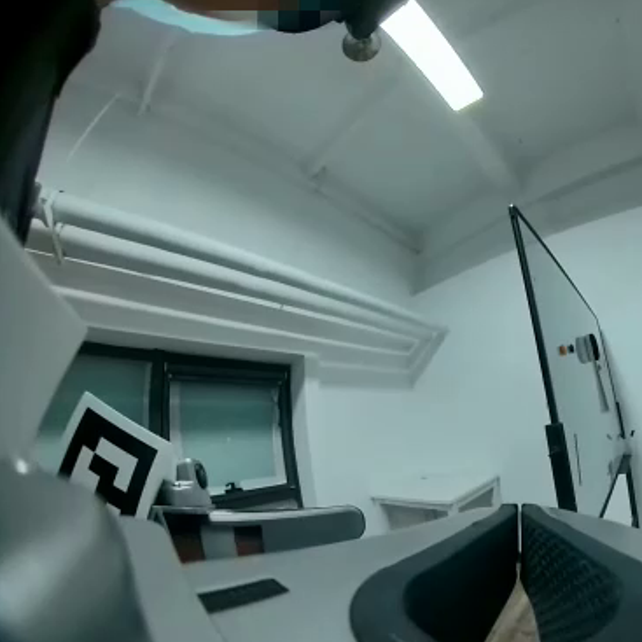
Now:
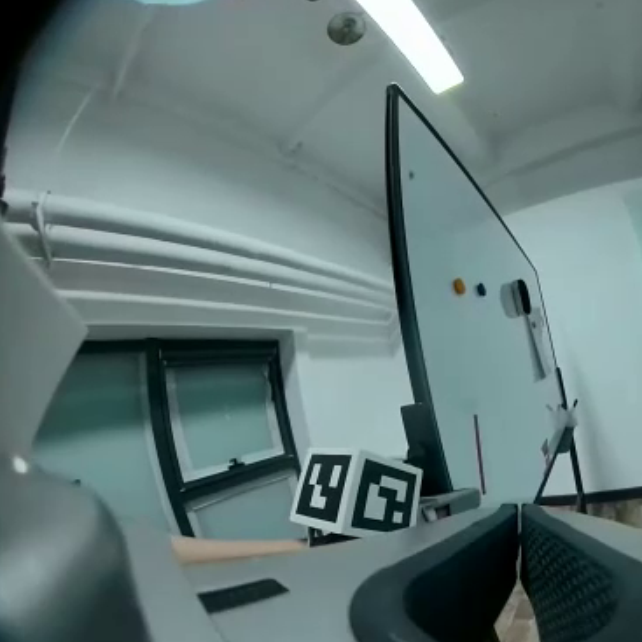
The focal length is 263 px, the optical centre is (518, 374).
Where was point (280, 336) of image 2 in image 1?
[291, 361]
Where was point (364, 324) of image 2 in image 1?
[381, 353]
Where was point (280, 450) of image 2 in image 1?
[282, 479]
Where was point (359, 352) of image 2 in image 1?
[374, 382]
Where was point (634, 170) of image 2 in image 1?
out of view
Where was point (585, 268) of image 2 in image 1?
[618, 296]
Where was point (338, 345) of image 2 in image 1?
[352, 374]
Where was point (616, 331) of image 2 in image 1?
out of view
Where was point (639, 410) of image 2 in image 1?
out of view
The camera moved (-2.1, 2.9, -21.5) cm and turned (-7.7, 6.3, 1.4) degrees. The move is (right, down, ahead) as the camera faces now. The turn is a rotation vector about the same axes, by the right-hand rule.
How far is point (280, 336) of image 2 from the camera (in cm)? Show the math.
In image 1: (291, 361)
Lens distortion: too large to triangulate
Depth by eye ~ 155.6 cm
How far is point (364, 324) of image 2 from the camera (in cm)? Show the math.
In image 1: (381, 353)
Lens distortion: too large to triangulate
Depth by eye ~ 221.0 cm
